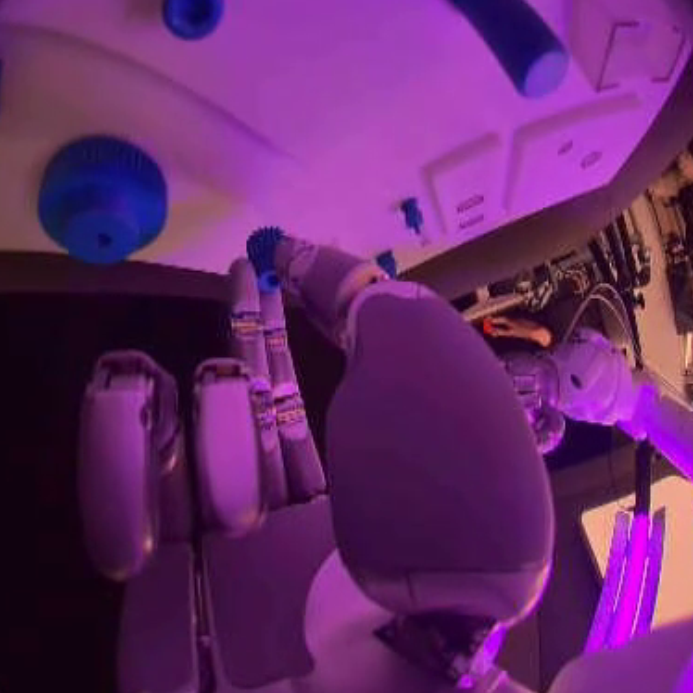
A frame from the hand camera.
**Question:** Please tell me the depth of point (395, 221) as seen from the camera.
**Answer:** 20.1 cm.

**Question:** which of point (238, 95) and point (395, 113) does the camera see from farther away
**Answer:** Point (395, 113).

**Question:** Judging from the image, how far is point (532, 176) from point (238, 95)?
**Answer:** 21.8 cm.

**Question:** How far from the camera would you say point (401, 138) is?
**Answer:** 11.5 cm.

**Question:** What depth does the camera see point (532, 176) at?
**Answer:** 15.9 cm.

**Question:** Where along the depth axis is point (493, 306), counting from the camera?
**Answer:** 144.4 cm.

